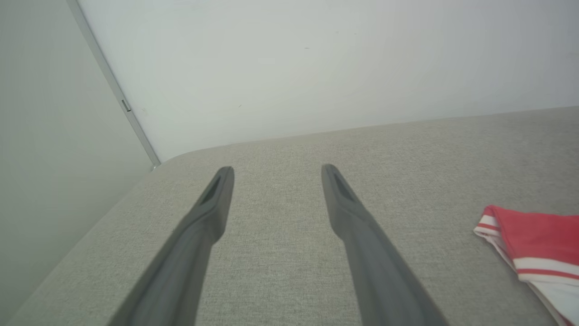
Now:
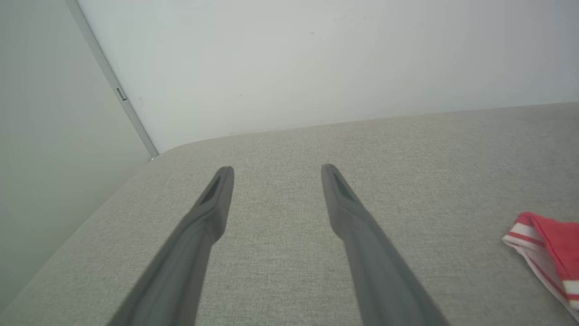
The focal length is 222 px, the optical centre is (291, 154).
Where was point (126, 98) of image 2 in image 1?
[130, 109]
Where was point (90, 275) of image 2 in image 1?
[103, 272]
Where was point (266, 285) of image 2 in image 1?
[266, 274]
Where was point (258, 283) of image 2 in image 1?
[259, 273]
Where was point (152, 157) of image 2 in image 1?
[154, 166]
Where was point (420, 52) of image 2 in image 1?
[407, 64]
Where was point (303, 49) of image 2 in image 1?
[299, 62]
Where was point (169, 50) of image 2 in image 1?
[172, 63]
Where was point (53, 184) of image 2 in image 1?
[61, 191]
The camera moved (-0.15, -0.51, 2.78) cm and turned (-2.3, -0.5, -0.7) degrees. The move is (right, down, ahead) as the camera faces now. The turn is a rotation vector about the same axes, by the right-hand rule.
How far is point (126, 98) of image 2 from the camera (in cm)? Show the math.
In image 1: (130, 109)
Lens distortion: small
Corrected for the turn = (130, 109) rotated by (2.3, 0.5, 0.7) degrees = (132, 98)
Disparity in x = 132 - 126 = 6 px, too small to triangulate
Depth ~ 64.5 cm
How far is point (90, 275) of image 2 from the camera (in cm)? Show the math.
In image 1: (103, 272)
Lens distortion: too large to triangulate
Depth ~ 22.6 cm
